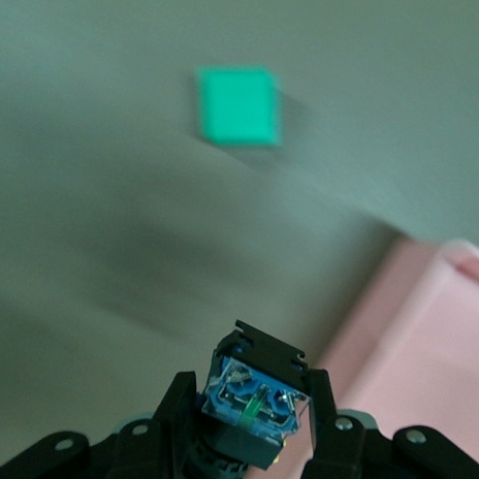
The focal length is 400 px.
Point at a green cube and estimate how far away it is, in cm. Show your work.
Pixel: (240, 101)
Edge pixels: (240, 68), (240, 145)
Size in pixels = 145 − 68 = 77 px
Real size ≈ 5.3 cm
Depth = focal length × real size ÷ size in pixels = 400 × 5.3 ÷ 77 = 27.5 cm
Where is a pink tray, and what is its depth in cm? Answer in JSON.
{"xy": [453, 346], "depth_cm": 36.7}
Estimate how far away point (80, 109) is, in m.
0.323
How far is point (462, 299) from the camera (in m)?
0.360
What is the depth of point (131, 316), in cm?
35.3
